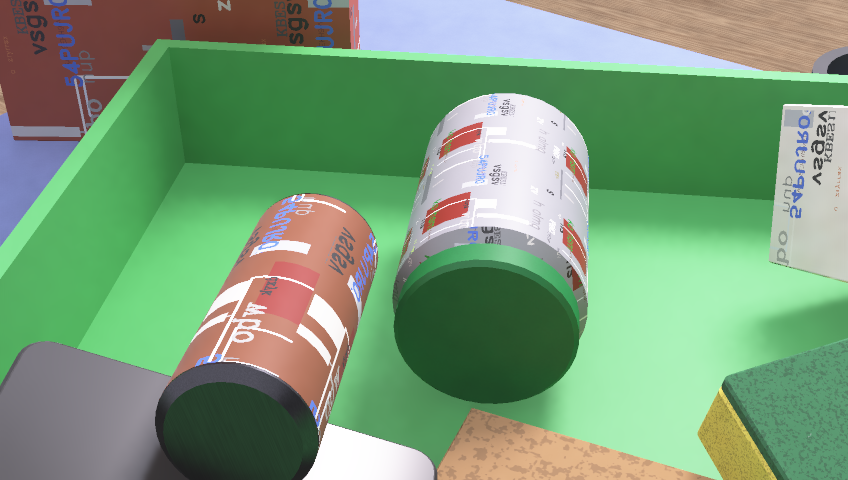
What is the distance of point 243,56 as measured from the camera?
0.595 meters

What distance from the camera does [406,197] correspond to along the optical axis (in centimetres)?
60.8

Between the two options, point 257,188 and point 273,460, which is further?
point 257,188

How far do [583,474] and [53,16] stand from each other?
39.5 cm

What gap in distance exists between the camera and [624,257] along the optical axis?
562mm

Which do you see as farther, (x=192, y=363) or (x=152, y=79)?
(x=152, y=79)

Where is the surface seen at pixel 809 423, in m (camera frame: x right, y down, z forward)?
(0.131, 0.063, 0.381)

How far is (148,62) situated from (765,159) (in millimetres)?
328

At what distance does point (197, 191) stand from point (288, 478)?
0.290 metres

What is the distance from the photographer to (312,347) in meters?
0.368

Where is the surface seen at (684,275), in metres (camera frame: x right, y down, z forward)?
(0.128, 0.017, 0.550)

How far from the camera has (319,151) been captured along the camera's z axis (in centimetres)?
62.3

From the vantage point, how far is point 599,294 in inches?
21.15

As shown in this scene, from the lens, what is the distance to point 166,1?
612mm

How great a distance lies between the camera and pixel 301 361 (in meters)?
0.358

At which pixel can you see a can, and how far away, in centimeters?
[271,347], 35.4 centimeters

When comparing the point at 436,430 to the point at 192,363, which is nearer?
the point at 192,363

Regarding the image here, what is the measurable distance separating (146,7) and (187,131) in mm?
71
